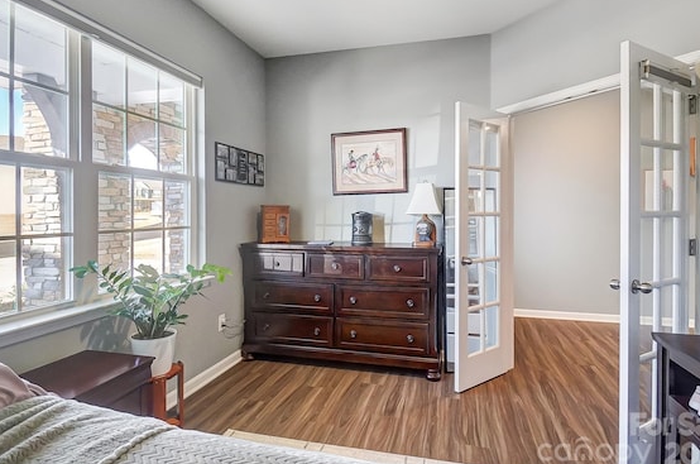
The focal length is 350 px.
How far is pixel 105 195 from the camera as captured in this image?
6.33ft

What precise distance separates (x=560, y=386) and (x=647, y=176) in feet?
5.13

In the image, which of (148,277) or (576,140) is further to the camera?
(576,140)

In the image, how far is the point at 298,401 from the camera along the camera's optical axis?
2347mm

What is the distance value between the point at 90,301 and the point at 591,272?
4.58m

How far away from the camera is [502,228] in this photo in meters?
2.63

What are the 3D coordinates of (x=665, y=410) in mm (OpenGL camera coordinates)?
(1195, -673, -1327)

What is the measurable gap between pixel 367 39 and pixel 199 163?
1.76 meters

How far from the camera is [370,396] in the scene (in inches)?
94.5

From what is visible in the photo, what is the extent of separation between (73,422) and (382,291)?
1999 mm

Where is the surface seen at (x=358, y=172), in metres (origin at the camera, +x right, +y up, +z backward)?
(0.08, 0.55, -3.19)

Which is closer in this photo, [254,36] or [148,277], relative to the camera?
[148,277]

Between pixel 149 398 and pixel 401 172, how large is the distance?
7.80ft

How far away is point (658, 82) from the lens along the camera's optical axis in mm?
1511

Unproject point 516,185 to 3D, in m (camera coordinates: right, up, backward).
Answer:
(2.02, 0.57, -4.19)

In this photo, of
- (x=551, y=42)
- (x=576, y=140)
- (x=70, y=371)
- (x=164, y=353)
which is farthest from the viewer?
(x=576, y=140)

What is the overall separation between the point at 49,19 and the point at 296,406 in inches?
95.8

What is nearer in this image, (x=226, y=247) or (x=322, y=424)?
(x=322, y=424)

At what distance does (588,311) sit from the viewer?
3.95m

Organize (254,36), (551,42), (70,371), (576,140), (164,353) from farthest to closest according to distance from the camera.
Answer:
(576,140), (254,36), (551,42), (164,353), (70,371)

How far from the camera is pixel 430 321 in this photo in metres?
2.58

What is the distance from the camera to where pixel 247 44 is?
305 centimetres

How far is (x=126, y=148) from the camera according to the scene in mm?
2058
